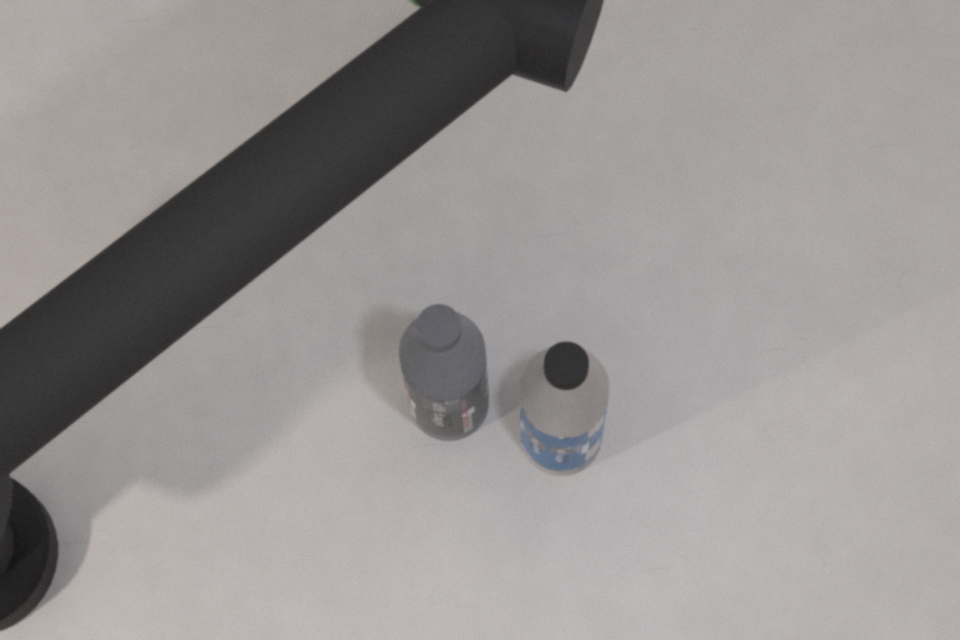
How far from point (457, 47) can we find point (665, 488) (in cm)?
40.0

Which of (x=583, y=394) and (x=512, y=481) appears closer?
(x=583, y=394)

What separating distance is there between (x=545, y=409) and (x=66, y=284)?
340 mm

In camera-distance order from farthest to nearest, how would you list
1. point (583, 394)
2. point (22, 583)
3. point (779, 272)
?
point (779, 272), point (22, 583), point (583, 394)

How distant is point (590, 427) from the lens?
4.220ft

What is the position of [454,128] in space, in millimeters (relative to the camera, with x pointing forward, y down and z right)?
(1490, -153, -20)

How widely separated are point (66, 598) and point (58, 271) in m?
0.259

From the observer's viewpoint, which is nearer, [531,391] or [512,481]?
[531,391]

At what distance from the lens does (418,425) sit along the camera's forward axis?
140.7 centimetres

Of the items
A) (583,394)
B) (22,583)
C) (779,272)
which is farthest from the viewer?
(779,272)

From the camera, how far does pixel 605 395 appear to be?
1.275m

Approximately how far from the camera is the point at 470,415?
1360mm

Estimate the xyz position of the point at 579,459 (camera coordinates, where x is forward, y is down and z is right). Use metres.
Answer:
(1.359, 0.102, 0.073)

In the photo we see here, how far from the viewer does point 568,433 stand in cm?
128.0

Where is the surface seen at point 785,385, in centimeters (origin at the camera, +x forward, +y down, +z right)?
(141.6, 5.0, 23.2)

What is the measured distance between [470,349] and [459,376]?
0.067ft

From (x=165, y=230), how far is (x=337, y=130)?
12.3 cm

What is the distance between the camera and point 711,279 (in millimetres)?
1444

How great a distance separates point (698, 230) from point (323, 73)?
12.94 inches

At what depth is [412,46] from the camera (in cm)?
116.9

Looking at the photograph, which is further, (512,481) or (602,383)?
(512,481)

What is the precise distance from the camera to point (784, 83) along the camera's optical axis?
1.495m

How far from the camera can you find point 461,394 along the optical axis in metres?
1.298
